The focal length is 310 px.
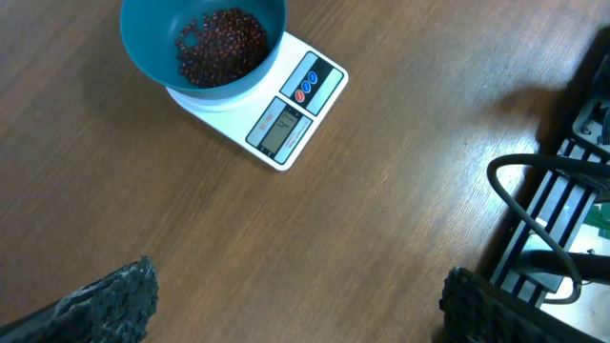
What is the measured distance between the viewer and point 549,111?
40.0 centimetres

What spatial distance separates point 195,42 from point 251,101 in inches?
3.83

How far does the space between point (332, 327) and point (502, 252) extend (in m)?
0.214

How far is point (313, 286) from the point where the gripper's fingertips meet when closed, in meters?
0.284

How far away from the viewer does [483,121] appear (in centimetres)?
39.7

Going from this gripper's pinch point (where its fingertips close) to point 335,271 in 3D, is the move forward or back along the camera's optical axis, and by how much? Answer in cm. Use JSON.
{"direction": "forward", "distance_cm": 26.9}

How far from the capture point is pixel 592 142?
360 mm

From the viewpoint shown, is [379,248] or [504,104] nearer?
[379,248]

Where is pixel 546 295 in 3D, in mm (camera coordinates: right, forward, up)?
(280, 356, -144)

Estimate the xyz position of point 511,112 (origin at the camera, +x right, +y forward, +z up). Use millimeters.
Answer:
(268, 399, 77)

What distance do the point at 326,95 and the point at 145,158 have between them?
0.793 ft

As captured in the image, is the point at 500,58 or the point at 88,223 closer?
the point at 88,223

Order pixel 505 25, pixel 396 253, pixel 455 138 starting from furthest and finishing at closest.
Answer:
pixel 505 25 > pixel 455 138 > pixel 396 253

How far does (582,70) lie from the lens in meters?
0.410

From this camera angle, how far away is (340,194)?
1.247 ft

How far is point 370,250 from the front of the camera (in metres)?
0.368

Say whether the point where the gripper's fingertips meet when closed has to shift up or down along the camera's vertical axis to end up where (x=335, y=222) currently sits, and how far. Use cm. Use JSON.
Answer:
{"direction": "down", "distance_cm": 2.7}

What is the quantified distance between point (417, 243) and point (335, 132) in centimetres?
16.8

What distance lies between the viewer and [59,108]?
1.323 ft

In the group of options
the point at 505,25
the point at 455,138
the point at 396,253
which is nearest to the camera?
the point at 396,253

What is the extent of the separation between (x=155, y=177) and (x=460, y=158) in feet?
1.257

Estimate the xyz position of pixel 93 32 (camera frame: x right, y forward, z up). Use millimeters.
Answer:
(-293, 424, 193)

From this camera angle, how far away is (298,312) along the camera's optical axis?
14.01 inches

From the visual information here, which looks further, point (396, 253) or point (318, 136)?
point (318, 136)

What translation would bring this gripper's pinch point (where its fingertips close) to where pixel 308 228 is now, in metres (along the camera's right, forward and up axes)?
(0.004, 0.278, -0.034)

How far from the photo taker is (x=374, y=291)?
1.182 ft

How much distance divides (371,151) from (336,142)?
4.4 centimetres
